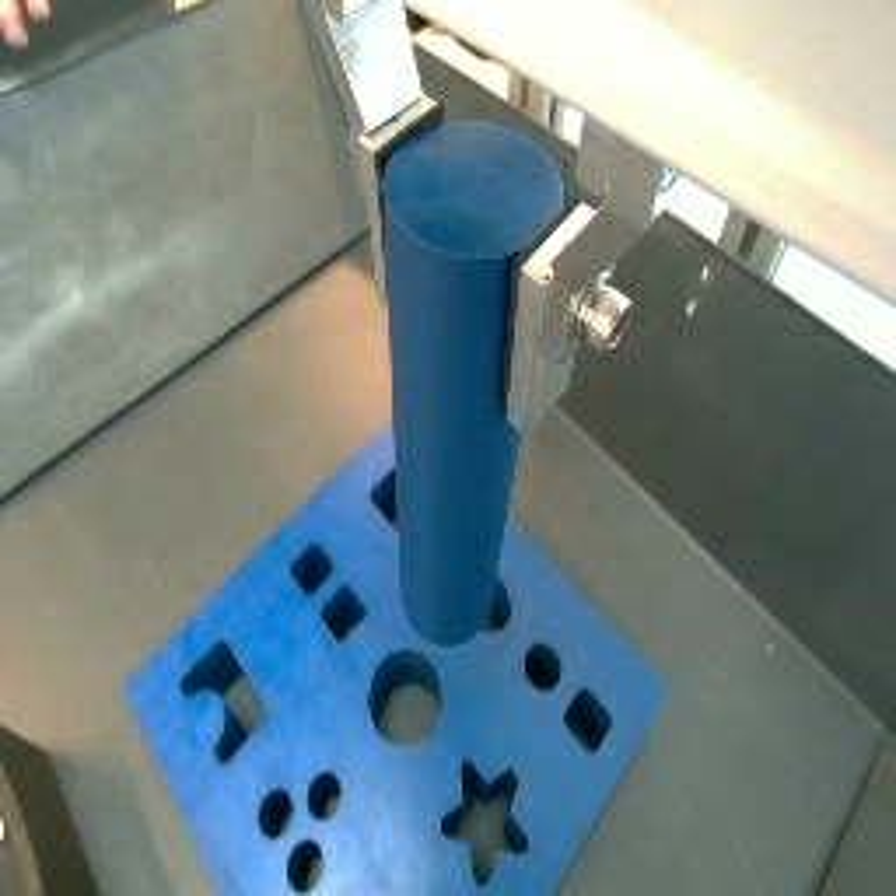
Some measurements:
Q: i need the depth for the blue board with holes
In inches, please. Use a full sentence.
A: The photo places the blue board with holes at a depth of 12.3 in.
